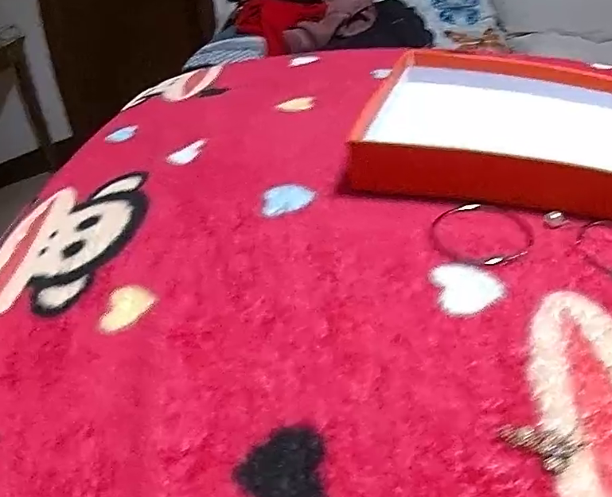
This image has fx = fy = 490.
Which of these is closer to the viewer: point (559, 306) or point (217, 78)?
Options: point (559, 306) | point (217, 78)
point (559, 306)
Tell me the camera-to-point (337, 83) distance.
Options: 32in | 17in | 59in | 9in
17in
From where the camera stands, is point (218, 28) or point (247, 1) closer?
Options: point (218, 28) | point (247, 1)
point (247, 1)
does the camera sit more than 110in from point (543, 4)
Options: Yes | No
No
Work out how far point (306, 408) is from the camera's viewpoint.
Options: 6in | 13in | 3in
6in
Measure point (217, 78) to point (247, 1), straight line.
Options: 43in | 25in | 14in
43in
